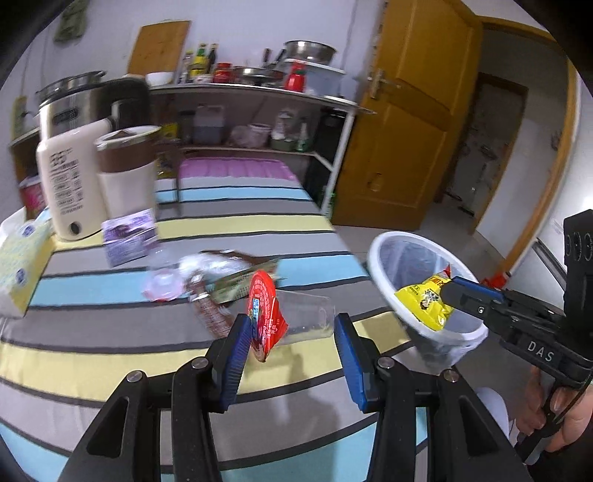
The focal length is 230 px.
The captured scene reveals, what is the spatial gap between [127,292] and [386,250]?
40.0 cm

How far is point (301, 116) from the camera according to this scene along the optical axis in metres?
1.130

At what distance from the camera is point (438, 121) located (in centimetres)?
101.0

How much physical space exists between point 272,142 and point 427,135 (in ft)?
3.112

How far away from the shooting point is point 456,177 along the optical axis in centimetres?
242.1

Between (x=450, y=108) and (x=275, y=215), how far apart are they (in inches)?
58.40

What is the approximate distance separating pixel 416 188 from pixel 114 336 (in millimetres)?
1653

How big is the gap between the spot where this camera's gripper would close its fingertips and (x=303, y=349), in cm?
7.9

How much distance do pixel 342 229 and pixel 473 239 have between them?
1.821m

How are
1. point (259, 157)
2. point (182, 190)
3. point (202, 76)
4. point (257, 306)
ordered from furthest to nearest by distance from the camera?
point (259, 157) → point (202, 76) → point (182, 190) → point (257, 306)

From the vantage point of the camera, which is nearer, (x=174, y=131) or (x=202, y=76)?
(x=202, y=76)

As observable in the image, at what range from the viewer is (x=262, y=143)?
109.2 cm

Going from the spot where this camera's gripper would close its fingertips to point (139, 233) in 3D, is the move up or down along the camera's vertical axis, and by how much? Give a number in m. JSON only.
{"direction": "up", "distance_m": 0.064}

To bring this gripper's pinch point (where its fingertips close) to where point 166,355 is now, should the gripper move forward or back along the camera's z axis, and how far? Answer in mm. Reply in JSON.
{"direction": "forward", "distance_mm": 28}

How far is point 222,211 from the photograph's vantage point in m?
0.339

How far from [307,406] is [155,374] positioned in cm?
12.5

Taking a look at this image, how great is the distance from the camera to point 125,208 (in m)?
0.228

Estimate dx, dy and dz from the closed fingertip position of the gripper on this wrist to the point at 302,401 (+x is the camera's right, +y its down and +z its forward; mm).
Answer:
(7, 78, 25)

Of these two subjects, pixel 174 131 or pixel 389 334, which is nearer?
pixel 389 334

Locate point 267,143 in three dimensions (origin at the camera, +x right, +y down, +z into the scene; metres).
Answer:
(-0.145, -0.629, 1.121)

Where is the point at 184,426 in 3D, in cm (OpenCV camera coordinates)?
(-2.9, 4.4, 4.3)

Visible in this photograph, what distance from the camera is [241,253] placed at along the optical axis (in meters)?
0.257

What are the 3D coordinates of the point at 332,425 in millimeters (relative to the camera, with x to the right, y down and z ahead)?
(30, 130, 142)

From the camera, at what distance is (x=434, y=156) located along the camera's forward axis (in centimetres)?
118.9

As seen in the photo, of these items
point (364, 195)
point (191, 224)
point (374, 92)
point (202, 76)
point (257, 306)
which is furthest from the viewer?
point (364, 195)

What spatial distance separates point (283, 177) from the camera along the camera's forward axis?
3.272 feet

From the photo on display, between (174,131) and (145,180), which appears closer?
(145,180)
